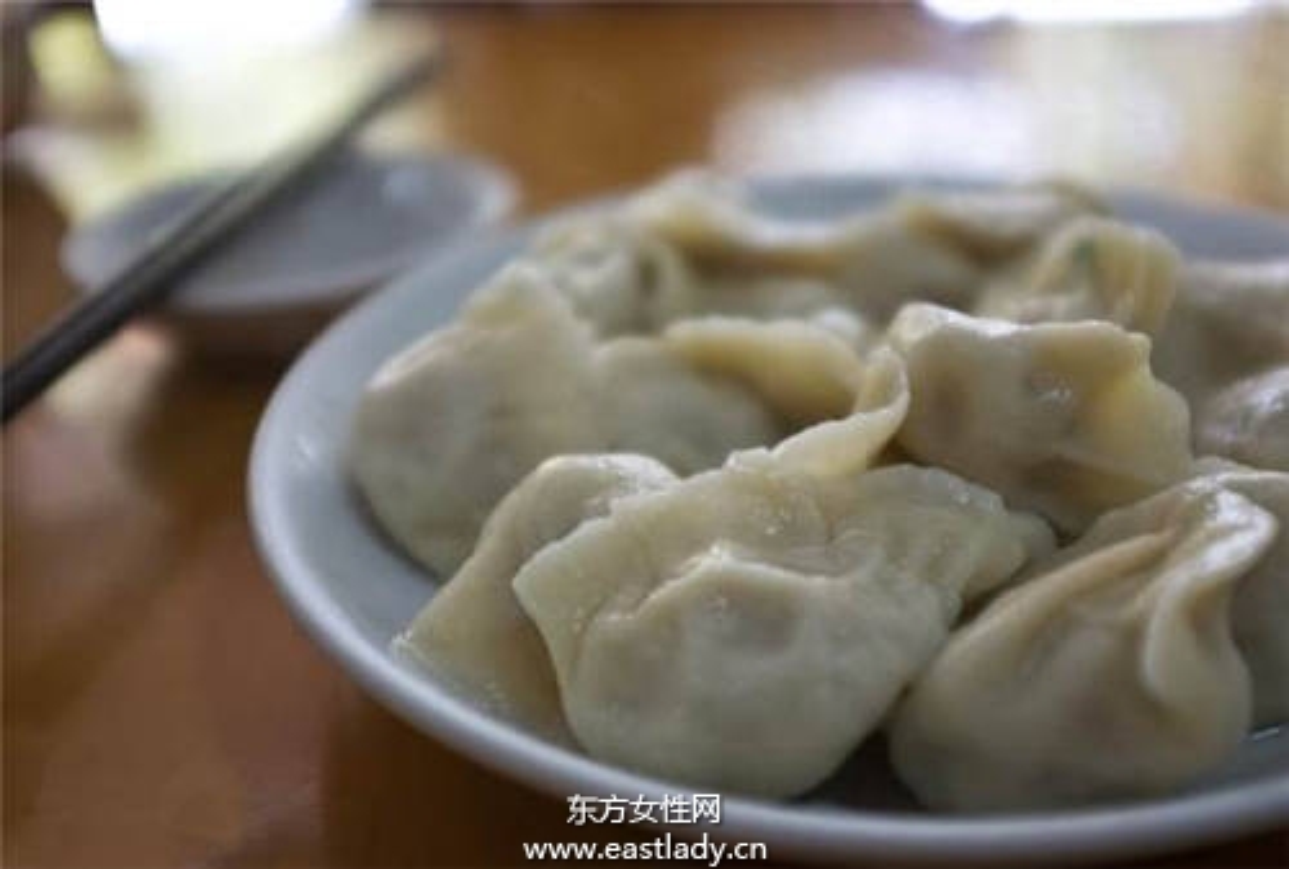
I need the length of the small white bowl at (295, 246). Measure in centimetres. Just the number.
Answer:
9.5
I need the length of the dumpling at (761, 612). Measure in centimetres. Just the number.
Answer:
7.0
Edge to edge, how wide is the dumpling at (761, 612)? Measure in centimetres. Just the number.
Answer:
4.5
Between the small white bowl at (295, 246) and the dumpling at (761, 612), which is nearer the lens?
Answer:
dumpling
